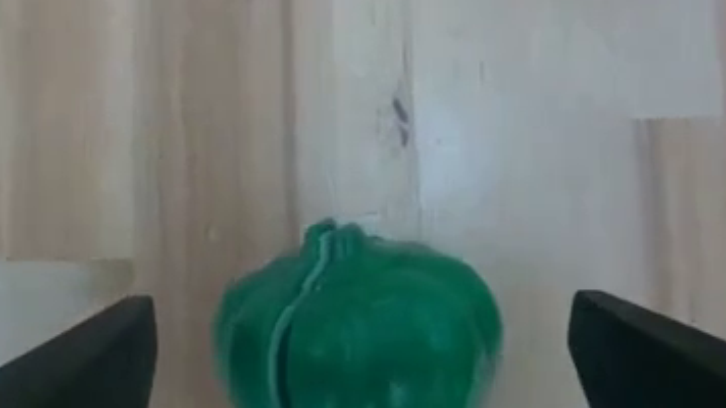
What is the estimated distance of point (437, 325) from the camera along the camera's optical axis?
0.108 meters

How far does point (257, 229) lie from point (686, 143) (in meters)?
0.097

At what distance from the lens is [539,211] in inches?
5.88

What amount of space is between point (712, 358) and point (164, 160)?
106 mm

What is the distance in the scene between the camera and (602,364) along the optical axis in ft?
0.327

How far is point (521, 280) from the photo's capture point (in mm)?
148

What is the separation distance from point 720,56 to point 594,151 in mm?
37

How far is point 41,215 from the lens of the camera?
136 millimetres

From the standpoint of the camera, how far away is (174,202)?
14.0cm

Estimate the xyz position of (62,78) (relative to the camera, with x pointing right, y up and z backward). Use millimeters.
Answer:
(-66, 27, -139)

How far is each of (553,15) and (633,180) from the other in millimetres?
41

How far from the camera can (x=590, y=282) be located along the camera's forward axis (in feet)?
0.491

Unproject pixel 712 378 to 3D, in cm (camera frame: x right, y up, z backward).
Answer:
(3.9, -2.0, -7.8)

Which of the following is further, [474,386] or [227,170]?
[227,170]

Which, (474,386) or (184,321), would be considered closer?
(474,386)

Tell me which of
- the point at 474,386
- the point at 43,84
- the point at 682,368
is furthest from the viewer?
the point at 43,84

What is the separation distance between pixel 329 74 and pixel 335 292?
57 millimetres

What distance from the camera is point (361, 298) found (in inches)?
4.24

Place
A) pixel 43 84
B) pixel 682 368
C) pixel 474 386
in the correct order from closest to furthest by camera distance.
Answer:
pixel 682 368 → pixel 474 386 → pixel 43 84

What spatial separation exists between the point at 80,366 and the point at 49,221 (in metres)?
0.071

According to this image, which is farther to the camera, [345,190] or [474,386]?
[345,190]

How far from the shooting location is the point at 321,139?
145mm

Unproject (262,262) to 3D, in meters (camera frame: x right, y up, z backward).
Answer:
(-0.022, -0.013, -0.141)
